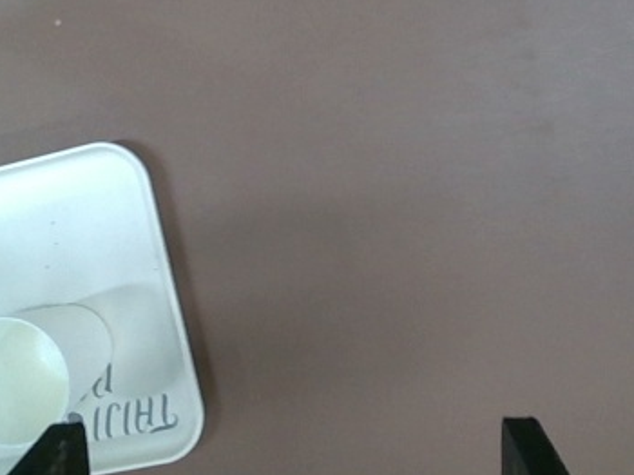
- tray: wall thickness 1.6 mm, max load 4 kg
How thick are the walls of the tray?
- The tray's walls are 1.6 mm thick.
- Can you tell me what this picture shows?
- A white tray with a pale cup on it sits on a plain brown surface, with the dark tips of a gripper showing at the bottom edge.
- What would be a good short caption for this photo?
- White tray on a brown surface
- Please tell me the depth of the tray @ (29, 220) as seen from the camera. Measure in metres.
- 0.482 metres
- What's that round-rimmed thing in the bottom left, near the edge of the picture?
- A pale cup
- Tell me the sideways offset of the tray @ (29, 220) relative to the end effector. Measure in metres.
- left by 0.201 metres
